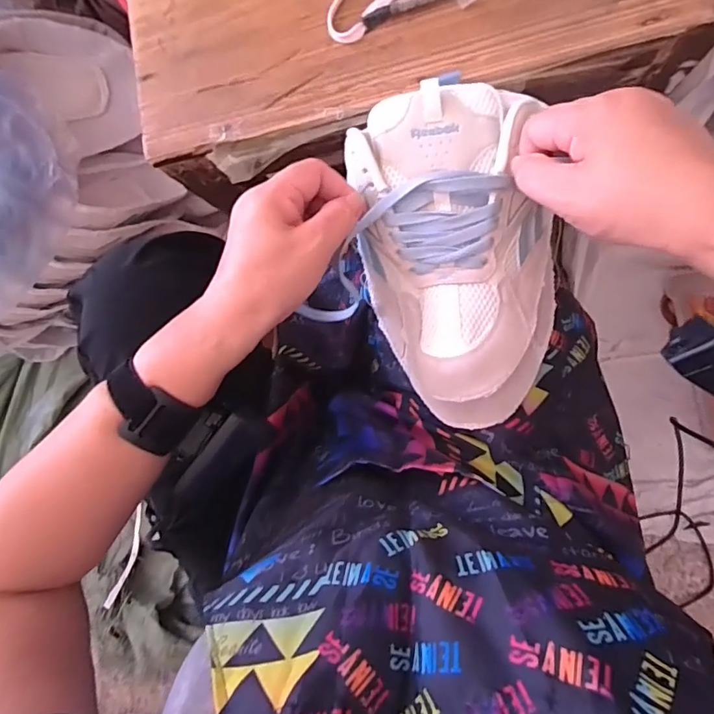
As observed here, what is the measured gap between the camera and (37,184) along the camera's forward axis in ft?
1.808

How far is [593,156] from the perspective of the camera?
0.828ft

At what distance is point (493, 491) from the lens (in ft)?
1.051

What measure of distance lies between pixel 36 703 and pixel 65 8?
0.815 meters

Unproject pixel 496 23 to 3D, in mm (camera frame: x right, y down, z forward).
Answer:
(97, -233, 340)

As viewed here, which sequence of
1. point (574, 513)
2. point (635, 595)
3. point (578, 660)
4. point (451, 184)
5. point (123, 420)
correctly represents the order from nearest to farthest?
1. point (578, 660)
2. point (635, 595)
3. point (123, 420)
4. point (451, 184)
5. point (574, 513)

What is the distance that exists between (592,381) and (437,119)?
24.1 cm

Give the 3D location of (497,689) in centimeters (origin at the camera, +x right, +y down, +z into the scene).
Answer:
(5.9, 14.0, 20.4)

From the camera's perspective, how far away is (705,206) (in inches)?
8.86

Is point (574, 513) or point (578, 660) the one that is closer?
point (578, 660)

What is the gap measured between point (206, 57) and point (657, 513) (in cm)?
80.8

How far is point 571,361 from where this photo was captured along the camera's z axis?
0.385m

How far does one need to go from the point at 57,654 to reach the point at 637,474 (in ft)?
2.484

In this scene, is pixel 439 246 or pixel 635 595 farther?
pixel 439 246

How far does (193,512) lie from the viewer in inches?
15.81

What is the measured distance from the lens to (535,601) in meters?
0.221

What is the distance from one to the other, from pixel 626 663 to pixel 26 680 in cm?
28.3

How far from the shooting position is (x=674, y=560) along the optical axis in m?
0.775

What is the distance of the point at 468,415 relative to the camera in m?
0.352

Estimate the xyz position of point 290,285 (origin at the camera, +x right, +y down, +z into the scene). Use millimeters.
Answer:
(-40, -42, 290)

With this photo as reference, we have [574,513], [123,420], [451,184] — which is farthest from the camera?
[574,513]

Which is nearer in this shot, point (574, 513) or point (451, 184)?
point (451, 184)

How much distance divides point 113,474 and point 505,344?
26.2cm
